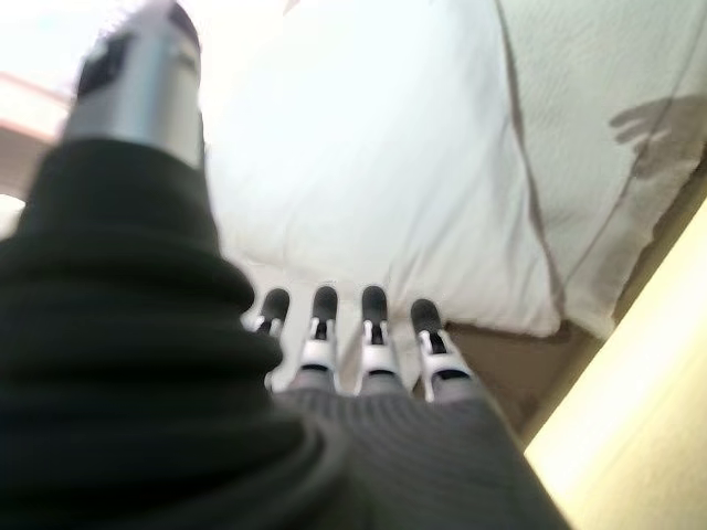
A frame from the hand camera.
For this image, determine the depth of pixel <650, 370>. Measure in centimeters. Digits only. 48.7
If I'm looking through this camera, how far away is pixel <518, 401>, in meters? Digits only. 0.502
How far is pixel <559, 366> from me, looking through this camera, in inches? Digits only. 18.8
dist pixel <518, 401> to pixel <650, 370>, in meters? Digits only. 0.207
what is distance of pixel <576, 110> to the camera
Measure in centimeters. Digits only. 37.4
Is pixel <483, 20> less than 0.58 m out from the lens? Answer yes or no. yes
